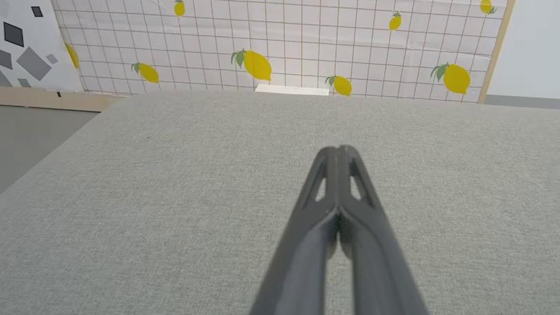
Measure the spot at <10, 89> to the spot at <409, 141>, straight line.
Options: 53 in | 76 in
53 in
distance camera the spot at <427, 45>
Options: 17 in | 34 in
34 in
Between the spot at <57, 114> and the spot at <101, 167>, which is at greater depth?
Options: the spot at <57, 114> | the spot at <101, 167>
the spot at <57, 114>
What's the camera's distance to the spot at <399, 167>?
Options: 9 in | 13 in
13 in
